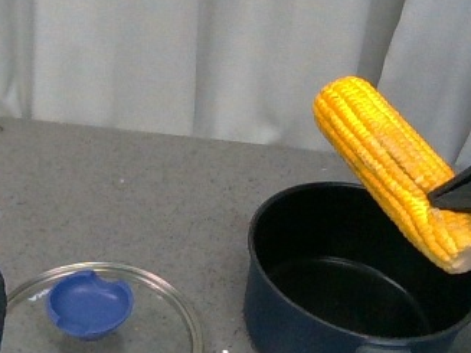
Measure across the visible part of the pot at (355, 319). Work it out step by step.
Actual span ≈ 13.4 cm
Opposite edges: (256, 350), (449, 347)
Span in the image = sqrt((449 - 256)^2 + (350 - 347)^2) = 193 px
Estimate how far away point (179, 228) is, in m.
0.57
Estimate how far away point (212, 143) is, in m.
0.70
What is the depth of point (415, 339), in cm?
35.5
